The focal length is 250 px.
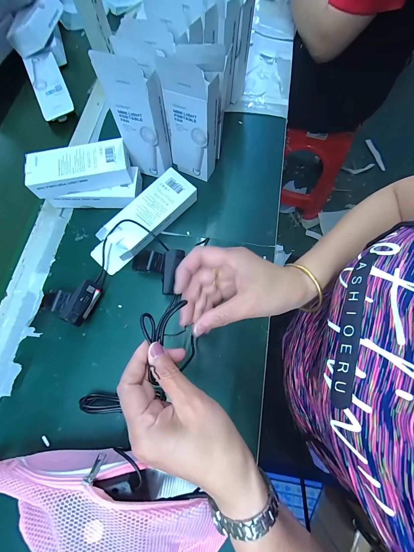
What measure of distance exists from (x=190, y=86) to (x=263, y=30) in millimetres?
517

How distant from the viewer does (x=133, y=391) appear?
20.6 cm

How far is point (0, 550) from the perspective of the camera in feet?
1.046

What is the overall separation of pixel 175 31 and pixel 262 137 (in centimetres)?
23.7

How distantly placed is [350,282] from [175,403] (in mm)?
188

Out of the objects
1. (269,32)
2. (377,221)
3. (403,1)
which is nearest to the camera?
(377,221)

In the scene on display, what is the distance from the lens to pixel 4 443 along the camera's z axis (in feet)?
1.142

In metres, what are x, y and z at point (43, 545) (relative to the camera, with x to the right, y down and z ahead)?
(-0.170, 0.280, 0.256)

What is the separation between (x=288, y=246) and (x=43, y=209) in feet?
3.411

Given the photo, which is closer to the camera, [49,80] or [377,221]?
[377,221]

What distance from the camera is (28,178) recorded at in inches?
15.67

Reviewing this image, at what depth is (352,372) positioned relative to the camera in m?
0.192

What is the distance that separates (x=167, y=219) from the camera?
17.01 inches

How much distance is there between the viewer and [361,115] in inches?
33.05

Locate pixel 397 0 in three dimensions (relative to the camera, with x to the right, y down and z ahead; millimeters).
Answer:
(372, -539, 480)

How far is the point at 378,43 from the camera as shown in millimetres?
588

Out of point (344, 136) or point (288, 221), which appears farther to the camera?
point (288, 221)

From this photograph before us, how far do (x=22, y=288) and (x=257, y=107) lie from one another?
597 millimetres

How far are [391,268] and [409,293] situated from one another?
0.028 meters

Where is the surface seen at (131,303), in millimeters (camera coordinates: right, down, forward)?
(-126, 46, 413)

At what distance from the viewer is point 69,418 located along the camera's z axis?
1.174 ft

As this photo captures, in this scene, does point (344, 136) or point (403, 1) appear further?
point (344, 136)

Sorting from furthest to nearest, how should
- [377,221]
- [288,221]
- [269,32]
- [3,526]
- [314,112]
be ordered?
[288,221], [314,112], [269,32], [3,526], [377,221]
